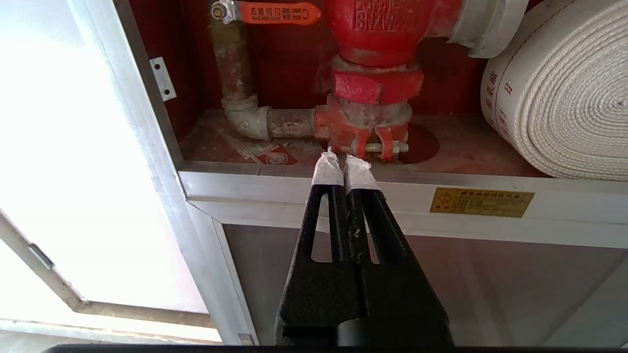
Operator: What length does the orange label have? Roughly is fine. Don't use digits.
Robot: Nine centimetres
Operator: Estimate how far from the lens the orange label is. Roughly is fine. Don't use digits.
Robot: Thirty-one centimetres
